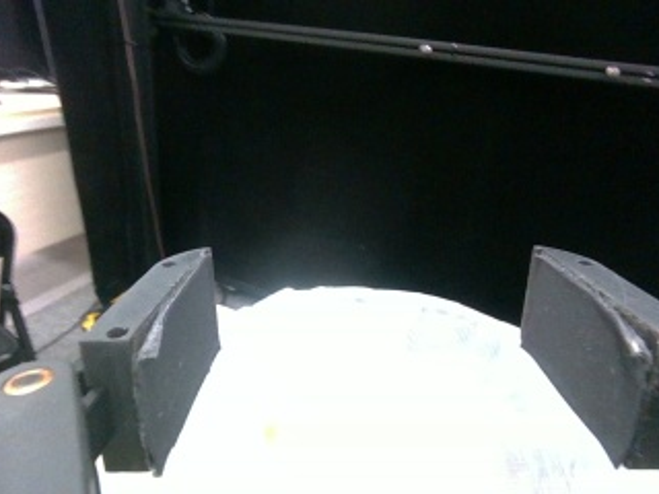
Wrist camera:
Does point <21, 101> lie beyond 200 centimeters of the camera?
nope
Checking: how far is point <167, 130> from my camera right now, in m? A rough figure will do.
about 1.59 meters
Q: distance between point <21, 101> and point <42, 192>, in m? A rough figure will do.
about 0.33 meters
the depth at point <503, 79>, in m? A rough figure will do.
about 1.10 meters
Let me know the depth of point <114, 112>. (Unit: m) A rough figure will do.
about 1.41 meters
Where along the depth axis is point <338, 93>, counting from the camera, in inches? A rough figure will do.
about 50 inches
